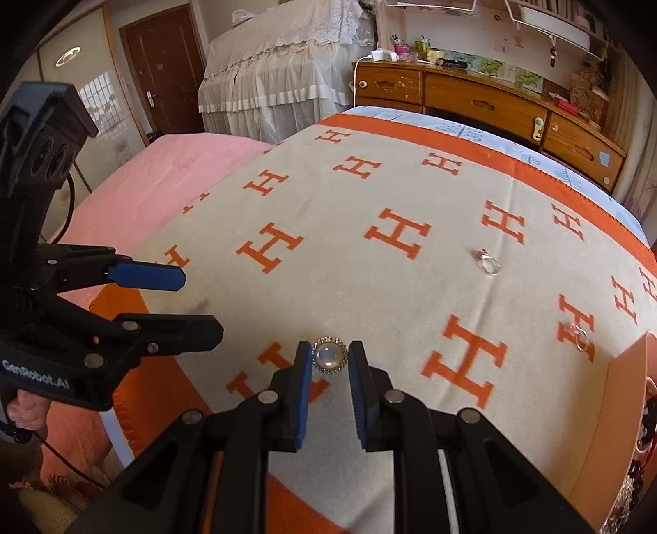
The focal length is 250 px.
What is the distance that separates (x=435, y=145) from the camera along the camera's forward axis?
0.296 meters

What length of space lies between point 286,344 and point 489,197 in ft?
0.797

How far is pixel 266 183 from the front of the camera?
0.905ft

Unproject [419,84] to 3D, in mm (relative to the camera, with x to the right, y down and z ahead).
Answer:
(356, -786, 715)

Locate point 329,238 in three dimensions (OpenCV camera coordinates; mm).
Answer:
(0, -36, 203)

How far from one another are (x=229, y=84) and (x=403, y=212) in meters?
1.807

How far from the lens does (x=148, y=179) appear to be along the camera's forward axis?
0.765 metres

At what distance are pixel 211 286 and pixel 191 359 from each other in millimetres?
64

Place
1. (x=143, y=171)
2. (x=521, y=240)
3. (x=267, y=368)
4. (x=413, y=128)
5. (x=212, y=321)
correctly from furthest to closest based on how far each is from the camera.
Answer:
(x=143, y=171)
(x=413, y=128)
(x=521, y=240)
(x=267, y=368)
(x=212, y=321)

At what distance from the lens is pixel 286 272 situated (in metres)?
0.187

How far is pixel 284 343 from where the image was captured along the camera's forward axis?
15.3 cm

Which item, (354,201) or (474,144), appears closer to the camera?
(354,201)

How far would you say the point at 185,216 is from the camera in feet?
0.873

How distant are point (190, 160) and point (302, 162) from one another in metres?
0.726

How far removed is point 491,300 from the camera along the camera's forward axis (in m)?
0.148

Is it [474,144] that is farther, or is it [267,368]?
[474,144]

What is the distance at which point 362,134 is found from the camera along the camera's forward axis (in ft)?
1.108

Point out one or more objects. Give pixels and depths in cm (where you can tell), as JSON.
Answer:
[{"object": "pink quilt", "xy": [164, 185], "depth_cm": 66.4}, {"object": "open orange box", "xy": [616, 411]}, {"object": "wooden dresser", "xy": [493, 103], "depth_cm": 57.7}, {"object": "silver ring", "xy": [489, 263]}, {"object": "pink-stone ring", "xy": [580, 335]}, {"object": "H-patterned blanket", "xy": [370, 288], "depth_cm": 16.9}]
